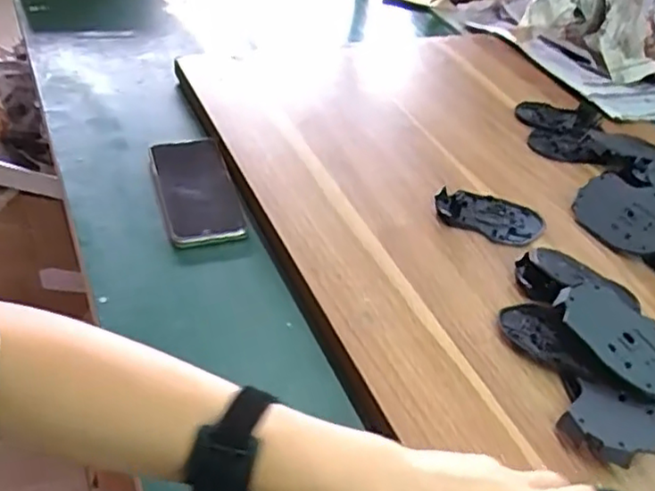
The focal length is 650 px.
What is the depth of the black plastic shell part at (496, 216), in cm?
69.3
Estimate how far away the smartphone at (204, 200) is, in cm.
70.8
